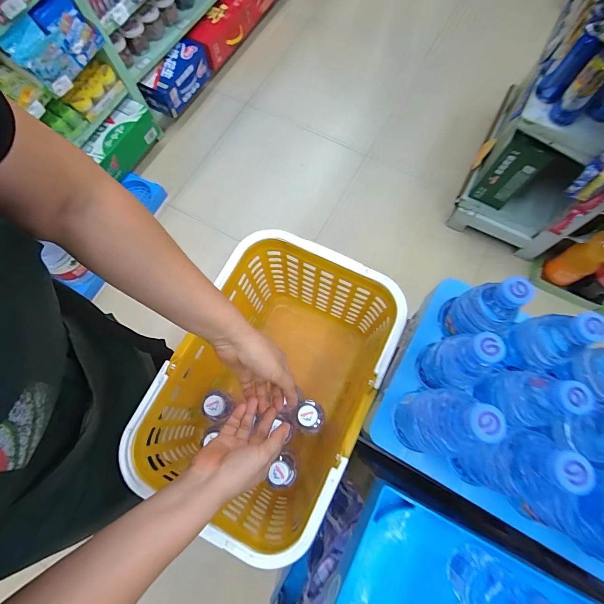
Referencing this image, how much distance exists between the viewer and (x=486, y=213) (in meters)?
1.236

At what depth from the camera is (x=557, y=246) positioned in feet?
3.979

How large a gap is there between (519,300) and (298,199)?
1494mm

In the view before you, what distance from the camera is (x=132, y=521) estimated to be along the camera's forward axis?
311mm

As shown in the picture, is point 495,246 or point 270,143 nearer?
point 495,246

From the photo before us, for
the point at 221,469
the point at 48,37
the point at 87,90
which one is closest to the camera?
the point at 221,469

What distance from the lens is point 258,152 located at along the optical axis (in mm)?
1719

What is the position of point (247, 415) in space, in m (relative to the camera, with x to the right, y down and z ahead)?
(-0.070, 0.146, 0.449)

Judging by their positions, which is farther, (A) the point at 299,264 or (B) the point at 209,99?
(B) the point at 209,99

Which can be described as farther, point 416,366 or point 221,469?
point 416,366

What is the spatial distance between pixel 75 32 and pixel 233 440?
4.325 ft

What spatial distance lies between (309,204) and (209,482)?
5.093ft

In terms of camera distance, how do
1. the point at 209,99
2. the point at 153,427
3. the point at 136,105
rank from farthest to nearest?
the point at 209,99
the point at 136,105
the point at 153,427

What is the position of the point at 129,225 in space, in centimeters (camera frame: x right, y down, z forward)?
(-15.7, -6.9, 31.7)

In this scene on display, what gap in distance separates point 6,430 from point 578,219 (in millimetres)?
1367

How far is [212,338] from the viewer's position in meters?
0.400

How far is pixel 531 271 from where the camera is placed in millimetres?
1274

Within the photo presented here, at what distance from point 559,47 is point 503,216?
48.9cm

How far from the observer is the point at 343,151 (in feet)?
5.015

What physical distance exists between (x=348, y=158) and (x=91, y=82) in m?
0.997

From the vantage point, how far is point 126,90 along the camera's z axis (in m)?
1.275

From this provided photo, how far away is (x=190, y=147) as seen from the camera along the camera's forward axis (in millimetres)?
1749

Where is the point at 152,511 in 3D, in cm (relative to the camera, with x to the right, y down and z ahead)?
(-13.7, 19.2, 31.9)
